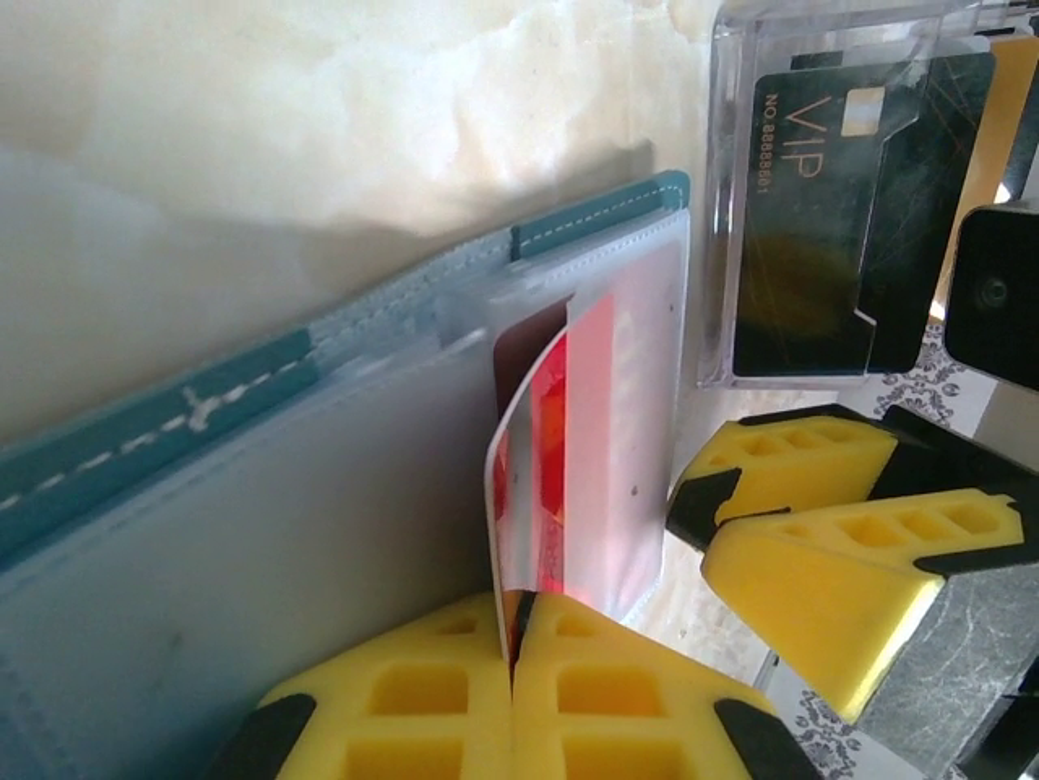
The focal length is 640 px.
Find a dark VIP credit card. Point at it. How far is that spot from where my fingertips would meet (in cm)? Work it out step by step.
Where the fingertips would meet: at (514, 628), depth ≈ 9.4 cm
Dark VIP credit card: at (861, 150), depth ≈ 16.0 cm
Ahead = object depth − fingertip depth = 16.0 − 9.4 = 6.6 cm
Right of the fingertips ≈ 8.8 cm
Down from the fingertips ≈ -9.6 cm
Total distance = √(ahead² + right² + down²) = √(6.6² + 8.8² + (-9.6)²) = 14.6 cm
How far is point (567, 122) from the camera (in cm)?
10.7
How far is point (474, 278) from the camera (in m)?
0.087
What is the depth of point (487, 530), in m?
0.089
